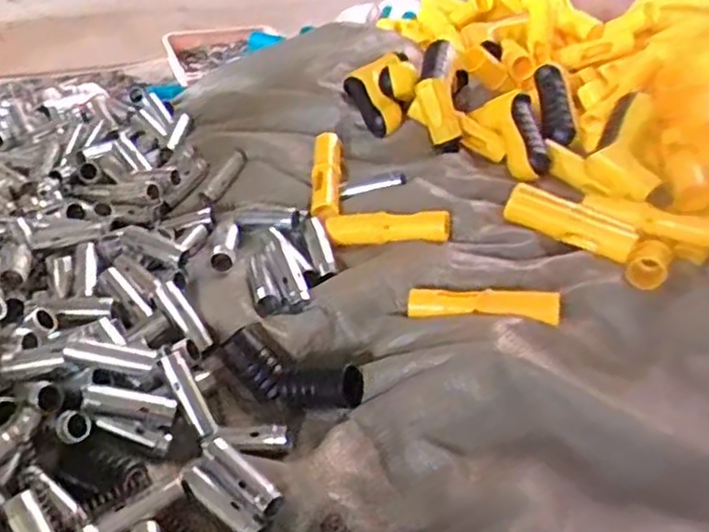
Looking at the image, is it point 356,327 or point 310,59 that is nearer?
point 356,327

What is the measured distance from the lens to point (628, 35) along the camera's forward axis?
3.077 feet

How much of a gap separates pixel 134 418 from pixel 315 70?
1.974 feet

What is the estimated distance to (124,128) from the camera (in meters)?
0.87

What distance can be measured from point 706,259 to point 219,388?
0.50 metres

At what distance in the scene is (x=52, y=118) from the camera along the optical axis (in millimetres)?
875

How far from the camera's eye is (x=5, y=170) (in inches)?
29.96

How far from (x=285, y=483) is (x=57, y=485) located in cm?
16.8

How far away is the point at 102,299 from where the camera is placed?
593 mm

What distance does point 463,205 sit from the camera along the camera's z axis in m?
0.70

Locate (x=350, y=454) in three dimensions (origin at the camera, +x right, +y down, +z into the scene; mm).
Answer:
(-4, 137, 492)

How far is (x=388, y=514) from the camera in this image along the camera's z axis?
471mm

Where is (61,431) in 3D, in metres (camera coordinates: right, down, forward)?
(-0.217, 0.122, 0.472)

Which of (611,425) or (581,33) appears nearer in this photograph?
(611,425)

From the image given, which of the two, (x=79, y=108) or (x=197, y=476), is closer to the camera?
(x=197, y=476)

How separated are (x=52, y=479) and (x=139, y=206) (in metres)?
0.34

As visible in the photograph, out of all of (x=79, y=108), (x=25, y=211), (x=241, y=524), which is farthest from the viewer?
(x=79, y=108)

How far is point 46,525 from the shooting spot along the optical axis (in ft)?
1.31

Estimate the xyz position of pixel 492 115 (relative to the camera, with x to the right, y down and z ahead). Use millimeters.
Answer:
(148, -165, 795)

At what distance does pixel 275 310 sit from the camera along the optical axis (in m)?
0.61

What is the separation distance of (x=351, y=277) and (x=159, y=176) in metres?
0.26

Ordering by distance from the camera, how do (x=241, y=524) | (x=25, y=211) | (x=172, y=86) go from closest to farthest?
(x=241, y=524) → (x=25, y=211) → (x=172, y=86)

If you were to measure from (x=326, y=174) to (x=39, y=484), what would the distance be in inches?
17.05
